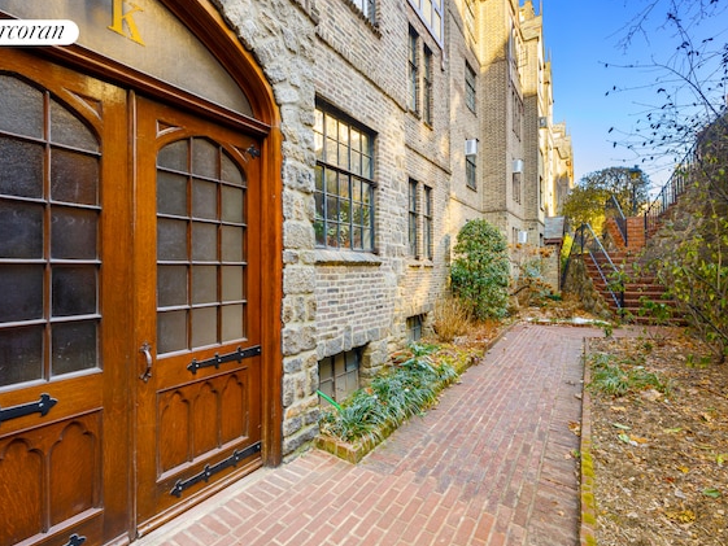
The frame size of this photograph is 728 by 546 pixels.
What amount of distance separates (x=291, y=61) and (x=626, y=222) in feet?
48.9

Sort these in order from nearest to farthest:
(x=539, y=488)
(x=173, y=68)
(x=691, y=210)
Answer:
(x=173, y=68) → (x=539, y=488) → (x=691, y=210)

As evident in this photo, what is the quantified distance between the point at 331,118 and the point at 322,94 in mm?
433

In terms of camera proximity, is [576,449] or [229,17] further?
[576,449]

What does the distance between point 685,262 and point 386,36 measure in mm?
5633

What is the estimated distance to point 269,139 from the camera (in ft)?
10.4

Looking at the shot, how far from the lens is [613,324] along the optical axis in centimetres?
908

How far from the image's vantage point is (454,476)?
10.4 ft

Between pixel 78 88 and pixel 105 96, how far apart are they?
14 centimetres

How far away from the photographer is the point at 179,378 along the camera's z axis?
2573mm

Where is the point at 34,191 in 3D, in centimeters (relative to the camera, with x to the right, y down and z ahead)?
(-178, -44, 190)

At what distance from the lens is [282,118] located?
3.21 meters

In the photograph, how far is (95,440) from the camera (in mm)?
2127

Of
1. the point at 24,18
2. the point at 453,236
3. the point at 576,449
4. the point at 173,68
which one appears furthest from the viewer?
the point at 453,236

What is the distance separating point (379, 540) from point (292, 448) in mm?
1167

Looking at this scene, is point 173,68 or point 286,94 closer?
point 173,68

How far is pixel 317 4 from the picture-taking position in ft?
14.5

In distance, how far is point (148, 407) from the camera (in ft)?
7.79

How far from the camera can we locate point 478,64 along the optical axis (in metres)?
14.3

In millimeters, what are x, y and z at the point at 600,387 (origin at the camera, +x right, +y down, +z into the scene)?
(3331, 1616, 5235)

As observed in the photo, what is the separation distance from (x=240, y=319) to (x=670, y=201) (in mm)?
15599

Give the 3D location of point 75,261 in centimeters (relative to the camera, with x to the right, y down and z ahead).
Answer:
(-167, -7, 205)
